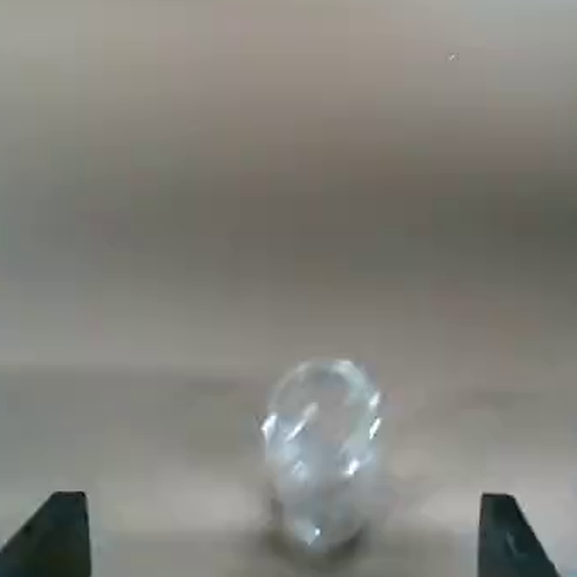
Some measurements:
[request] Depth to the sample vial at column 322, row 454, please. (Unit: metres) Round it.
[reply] Its depth is about 0.20 m.
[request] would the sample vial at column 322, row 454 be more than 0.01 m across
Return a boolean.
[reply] true
